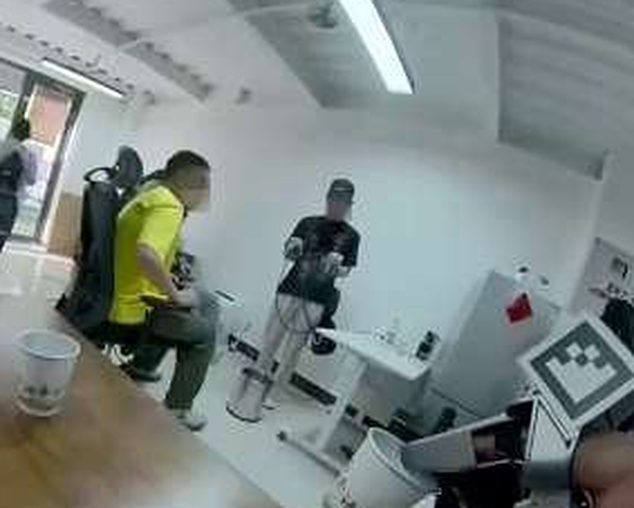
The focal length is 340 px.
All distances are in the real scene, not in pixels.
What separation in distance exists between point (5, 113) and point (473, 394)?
260.11 inches

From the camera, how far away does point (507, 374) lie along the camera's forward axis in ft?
6.909

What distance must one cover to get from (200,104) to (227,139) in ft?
3.399

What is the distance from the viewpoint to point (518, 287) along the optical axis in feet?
7.090

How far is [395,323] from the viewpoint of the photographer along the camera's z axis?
3031mm

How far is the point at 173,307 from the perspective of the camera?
1.380 metres

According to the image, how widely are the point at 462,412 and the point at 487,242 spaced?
147.9cm

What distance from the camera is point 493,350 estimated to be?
2.139 meters

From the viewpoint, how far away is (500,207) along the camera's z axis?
2.996 metres

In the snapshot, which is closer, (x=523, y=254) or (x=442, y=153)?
(x=523, y=254)

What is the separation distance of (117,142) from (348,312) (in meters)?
4.882

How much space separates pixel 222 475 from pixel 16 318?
0.530 meters

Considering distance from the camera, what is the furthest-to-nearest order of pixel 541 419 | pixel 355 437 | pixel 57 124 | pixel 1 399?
1. pixel 57 124
2. pixel 355 437
3. pixel 1 399
4. pixel 541 419

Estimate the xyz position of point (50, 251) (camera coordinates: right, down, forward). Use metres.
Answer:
(-4.277, -0.328, 4.634)

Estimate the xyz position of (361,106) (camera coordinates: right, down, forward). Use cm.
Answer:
(50.6, -159.4, 383.1)

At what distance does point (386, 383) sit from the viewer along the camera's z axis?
2.805 m

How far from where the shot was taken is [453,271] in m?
2.990

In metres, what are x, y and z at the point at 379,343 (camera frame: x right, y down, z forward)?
(0.482, 0.642, 2.505)

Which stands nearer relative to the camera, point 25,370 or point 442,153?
point 25,370

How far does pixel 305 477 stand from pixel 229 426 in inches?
22.67

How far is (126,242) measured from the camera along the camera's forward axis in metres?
1.327

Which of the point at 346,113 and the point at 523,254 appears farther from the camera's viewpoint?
the point at 346,113

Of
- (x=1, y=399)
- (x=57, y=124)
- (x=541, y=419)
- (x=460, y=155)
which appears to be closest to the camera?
(x=541, y=419)
